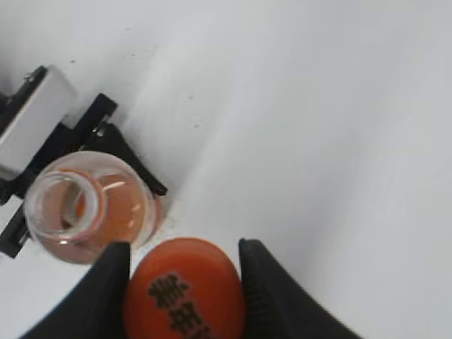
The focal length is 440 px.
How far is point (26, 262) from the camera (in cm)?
39.4
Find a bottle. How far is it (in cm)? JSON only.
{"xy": [87, 203], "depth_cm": 18.1}
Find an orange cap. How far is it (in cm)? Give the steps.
Location: (185, 308)
Edges: (125, 306), (244, 306)
Size in pixels = 244 - 125 = 119 px
Real size ≈ 2.8 cm
Depth = focal length · real size / size in pixels = 440 · 2.8 / 119 = 10.4 cm
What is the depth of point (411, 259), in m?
0.397
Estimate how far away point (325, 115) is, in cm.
41.1
